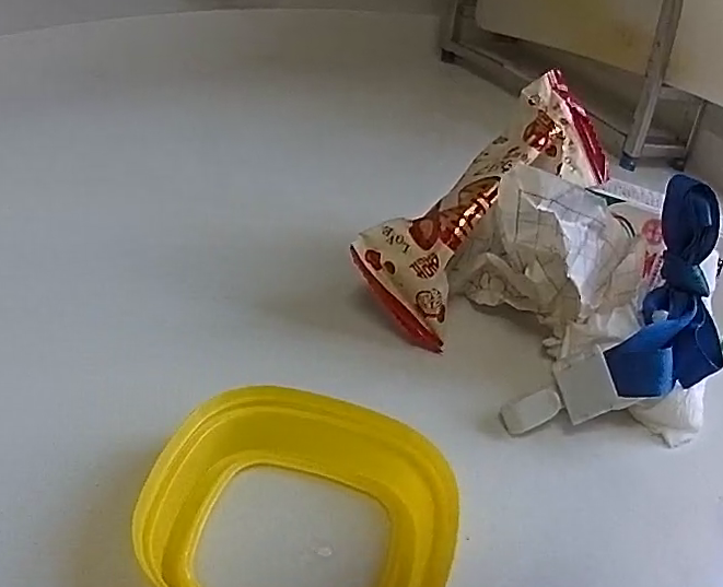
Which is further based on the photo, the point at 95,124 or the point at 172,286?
the point at 95,124

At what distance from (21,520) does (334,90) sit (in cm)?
37.7

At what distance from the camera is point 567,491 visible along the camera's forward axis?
0.191 meters

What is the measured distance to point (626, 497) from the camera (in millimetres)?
194

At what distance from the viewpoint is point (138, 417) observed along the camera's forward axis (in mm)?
184

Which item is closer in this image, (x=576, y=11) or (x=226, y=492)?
(x=226, y=492)

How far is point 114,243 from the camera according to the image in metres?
0.257

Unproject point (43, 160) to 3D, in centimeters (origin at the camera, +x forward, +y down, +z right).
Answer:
(31.5, -7.5, -15.9)

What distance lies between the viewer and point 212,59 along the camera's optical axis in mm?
480

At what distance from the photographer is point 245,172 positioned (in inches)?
12.79

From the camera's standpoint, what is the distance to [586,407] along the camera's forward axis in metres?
0.203

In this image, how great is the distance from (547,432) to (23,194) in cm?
24.5

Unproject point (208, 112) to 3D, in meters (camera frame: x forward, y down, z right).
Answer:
(0.390, -0.112, -0.087)

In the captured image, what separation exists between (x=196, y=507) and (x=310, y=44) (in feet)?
1.458

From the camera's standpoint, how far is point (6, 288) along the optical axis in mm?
224

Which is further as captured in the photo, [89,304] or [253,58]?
[253,58]

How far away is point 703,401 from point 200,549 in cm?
20.4
